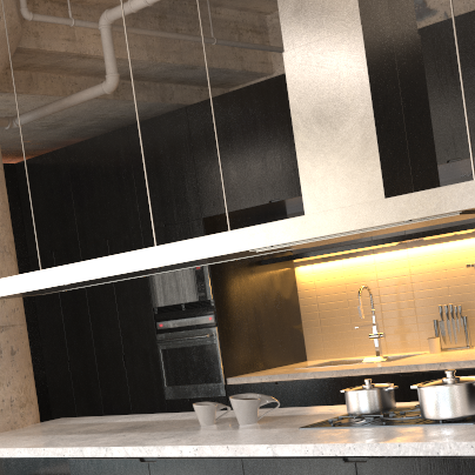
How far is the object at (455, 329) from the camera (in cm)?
751.6
